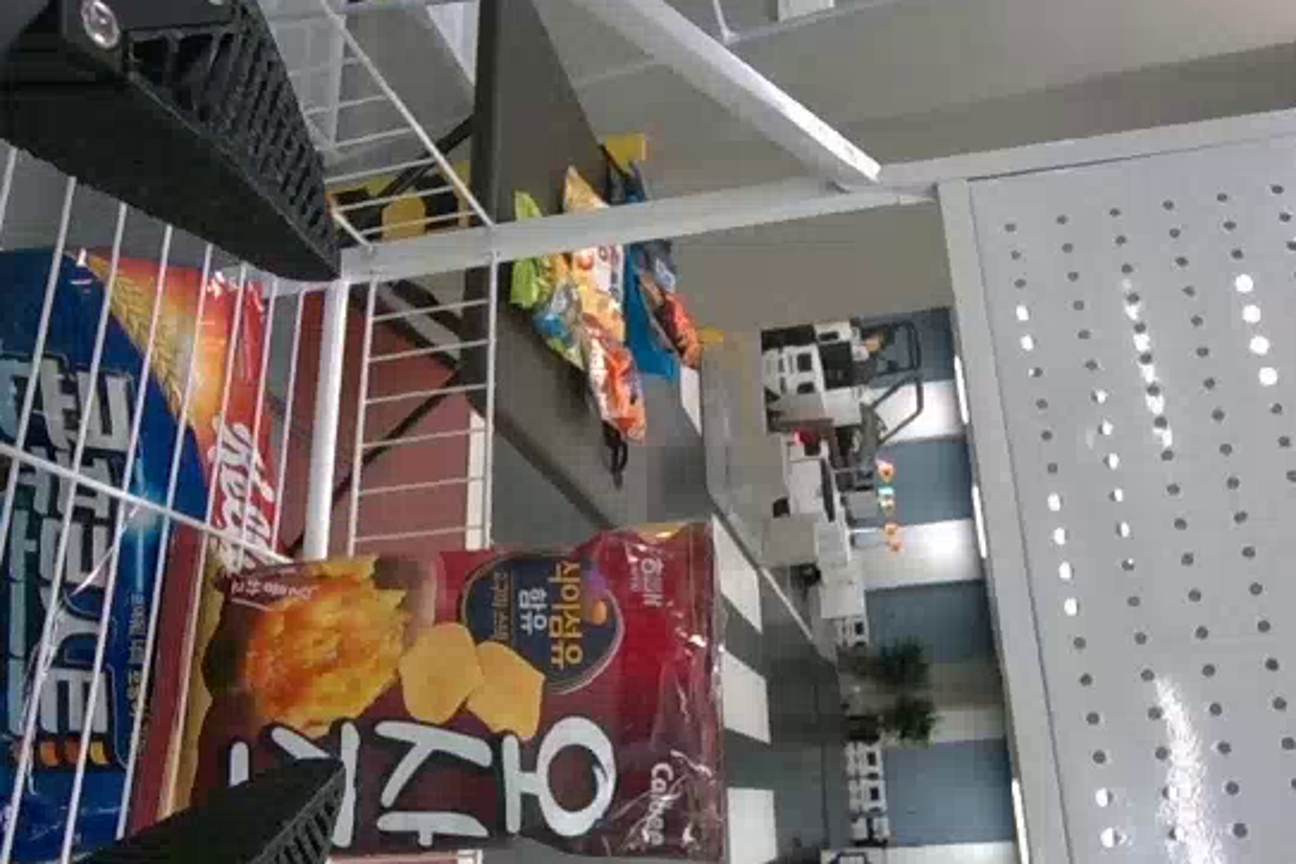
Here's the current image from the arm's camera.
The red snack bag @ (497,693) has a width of 12.3 cm.
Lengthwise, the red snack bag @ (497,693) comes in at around 21.0 cm.
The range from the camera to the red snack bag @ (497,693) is 39.1 cm.
